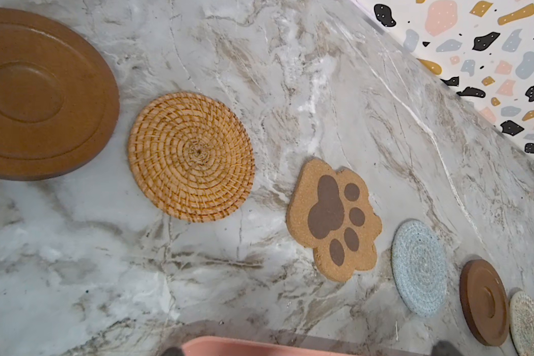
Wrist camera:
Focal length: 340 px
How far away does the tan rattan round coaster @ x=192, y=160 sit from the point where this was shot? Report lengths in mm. Looks like 284 mm.
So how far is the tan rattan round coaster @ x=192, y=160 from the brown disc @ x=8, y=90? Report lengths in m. The distance is about 0.123 m.
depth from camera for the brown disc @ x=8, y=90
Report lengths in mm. Somewhere near 221 mm.
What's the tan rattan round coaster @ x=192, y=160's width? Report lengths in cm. Probably around 10.3 cm.
